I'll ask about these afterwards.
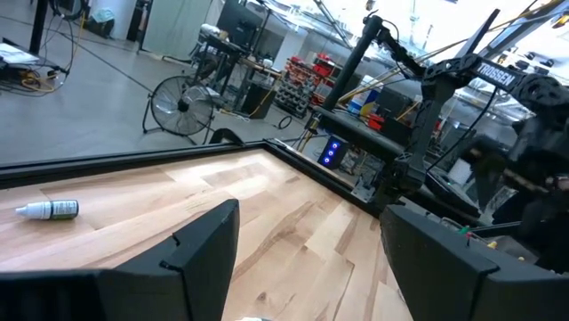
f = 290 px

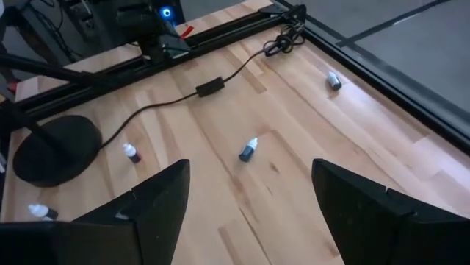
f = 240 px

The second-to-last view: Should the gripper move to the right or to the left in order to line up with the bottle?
Left
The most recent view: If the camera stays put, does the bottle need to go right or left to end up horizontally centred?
Right
